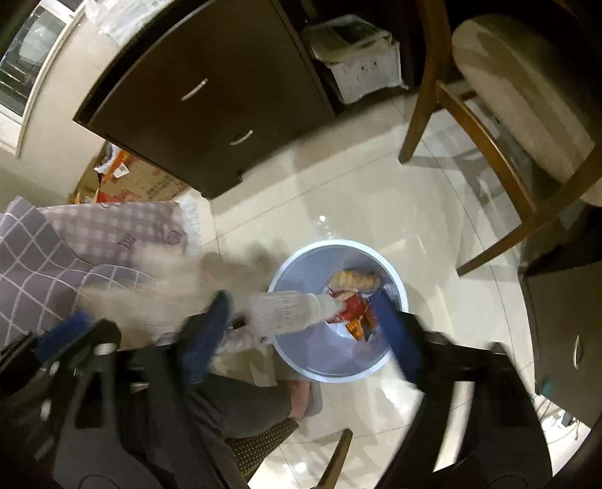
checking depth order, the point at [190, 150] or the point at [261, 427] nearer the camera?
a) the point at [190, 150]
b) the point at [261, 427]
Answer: b)
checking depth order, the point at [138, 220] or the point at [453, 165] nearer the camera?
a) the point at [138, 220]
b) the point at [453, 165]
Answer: a)
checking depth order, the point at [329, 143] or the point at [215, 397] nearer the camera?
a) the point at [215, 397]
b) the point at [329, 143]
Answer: a)
